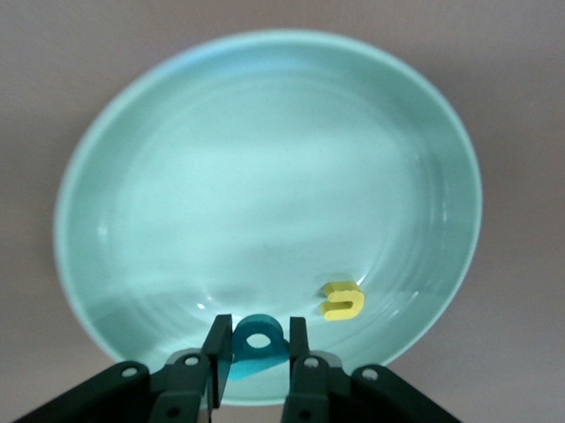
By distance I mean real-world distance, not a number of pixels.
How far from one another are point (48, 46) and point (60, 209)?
65mm

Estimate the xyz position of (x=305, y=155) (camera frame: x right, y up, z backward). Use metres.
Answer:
(0.010, 0.028, -0.167)

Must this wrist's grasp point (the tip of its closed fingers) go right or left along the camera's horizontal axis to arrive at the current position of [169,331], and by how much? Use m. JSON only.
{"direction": "left", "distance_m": 0.054}

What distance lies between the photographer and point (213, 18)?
14.0 cm

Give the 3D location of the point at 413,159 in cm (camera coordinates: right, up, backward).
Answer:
(6.5, 2.7, -17.2)

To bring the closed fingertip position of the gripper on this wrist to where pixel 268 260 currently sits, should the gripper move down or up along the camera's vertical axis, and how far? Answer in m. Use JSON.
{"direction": "up", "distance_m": 0.033}

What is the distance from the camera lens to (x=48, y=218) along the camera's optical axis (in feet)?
0.537

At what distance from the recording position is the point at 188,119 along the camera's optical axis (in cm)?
14.8

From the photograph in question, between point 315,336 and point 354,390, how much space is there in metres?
0.111

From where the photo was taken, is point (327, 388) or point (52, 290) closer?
point (327, 388)

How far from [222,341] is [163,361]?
0.252ft

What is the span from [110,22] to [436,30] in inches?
5.52

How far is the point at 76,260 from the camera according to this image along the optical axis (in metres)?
0.149

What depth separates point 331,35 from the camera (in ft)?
0.485

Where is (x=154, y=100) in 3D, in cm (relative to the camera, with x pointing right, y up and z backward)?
(-5.0, 4.4, -13.1)

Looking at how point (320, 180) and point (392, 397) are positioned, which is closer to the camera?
point (392, 397)

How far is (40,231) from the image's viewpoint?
0.544ft

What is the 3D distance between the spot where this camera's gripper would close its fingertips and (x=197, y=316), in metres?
0.051

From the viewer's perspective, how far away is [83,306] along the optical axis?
15.6 centimetres

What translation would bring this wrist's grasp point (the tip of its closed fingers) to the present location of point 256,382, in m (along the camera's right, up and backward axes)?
(-0.007, -0.046, -0.048)

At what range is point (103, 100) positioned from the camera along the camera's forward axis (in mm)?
146

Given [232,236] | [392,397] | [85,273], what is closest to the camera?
[392,397]

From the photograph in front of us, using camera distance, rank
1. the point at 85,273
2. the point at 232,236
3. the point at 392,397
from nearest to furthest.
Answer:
the point at 392,397 → the point at 85,273 → the point at 232,236

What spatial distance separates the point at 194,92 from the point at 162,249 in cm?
8.1

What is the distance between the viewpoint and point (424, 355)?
0.813 ft

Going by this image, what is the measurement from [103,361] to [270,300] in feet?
0.357

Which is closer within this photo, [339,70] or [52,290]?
[339,70]
